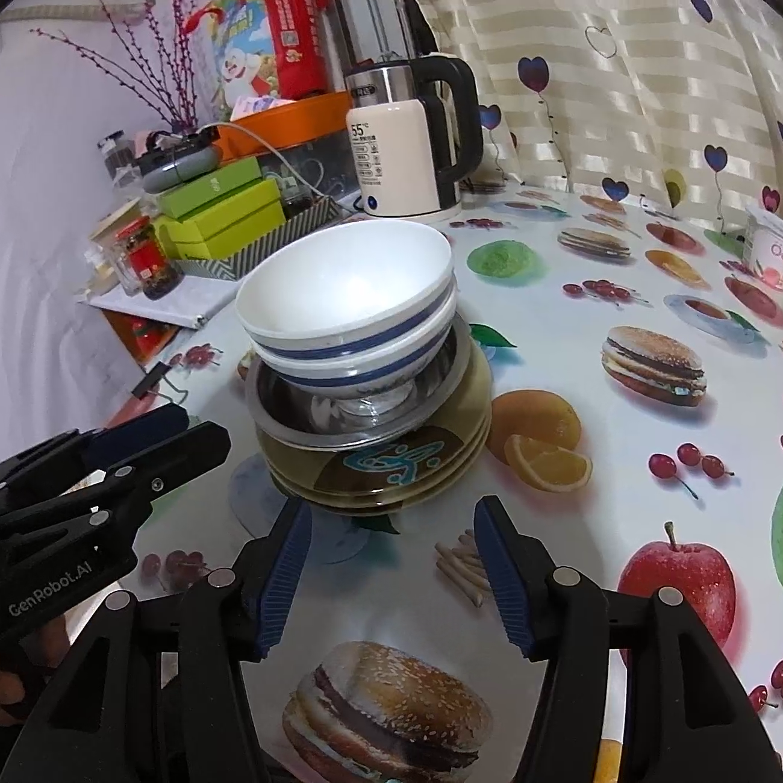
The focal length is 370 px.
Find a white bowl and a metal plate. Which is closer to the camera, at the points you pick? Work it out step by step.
White bowl: at (385, 368), depth ≈ 15.8 cm
Metal plate: at (301, 420), depth ≈ 21.5 cm
Compare the depths: 15.8 < 21.5
Closer: white bowl
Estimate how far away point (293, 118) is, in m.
0.448
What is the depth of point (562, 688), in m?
0.045
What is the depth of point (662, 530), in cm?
15.7
